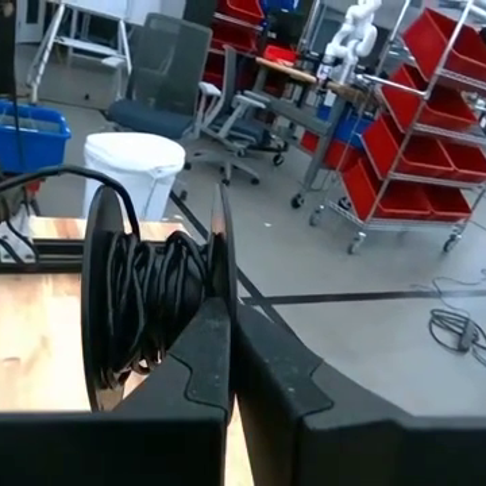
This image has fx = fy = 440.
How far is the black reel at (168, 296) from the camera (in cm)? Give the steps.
Real span ~ 4.0 cm
Opposite edges: (81, 298), (236, 296)
Apparent span = sqrt((236 - 81)**2 + (298 - 296)**2) = 155 px
Depth = focal length * real span / apparent span = 440 * 4.0 / 155 = 11.4 cm
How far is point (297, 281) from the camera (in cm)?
246.0
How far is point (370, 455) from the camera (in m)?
0.04
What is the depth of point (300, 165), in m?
4.58
